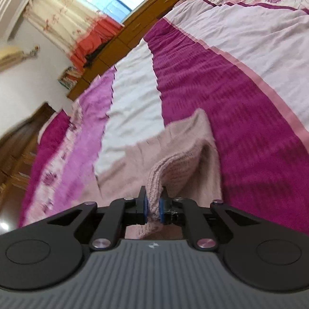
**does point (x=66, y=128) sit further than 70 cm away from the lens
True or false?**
true

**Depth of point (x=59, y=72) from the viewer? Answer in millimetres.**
Approximately 2459 mm.

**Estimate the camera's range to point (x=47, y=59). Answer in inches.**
90.3 in from the camera.

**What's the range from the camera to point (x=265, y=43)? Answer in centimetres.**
Roughly 22.3 cm.

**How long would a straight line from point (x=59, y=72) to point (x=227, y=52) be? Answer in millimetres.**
About 3018 mm apart.

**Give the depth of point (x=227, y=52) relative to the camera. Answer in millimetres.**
Roughly 298 mm.

